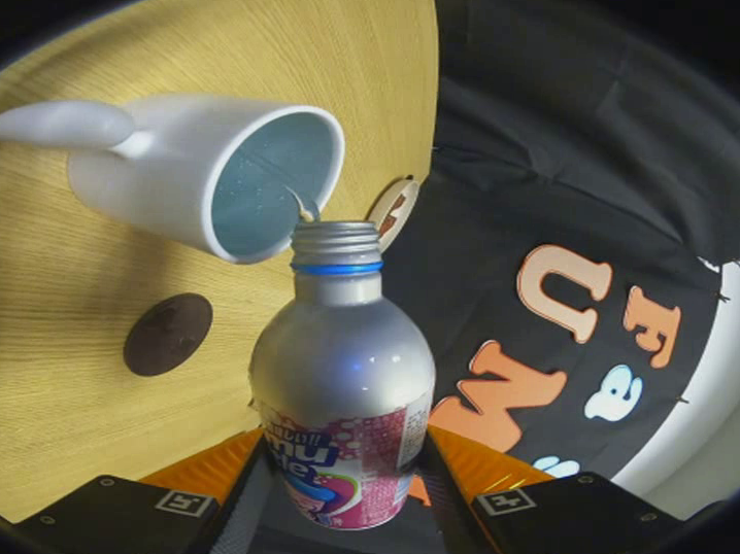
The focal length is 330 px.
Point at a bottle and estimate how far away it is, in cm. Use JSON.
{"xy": [340, 357], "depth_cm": 9.7}
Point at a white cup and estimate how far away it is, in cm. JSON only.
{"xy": [185, 160], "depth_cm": 8.3}
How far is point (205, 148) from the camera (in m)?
0.082
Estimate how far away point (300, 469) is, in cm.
11.1
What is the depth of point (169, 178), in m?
0.086
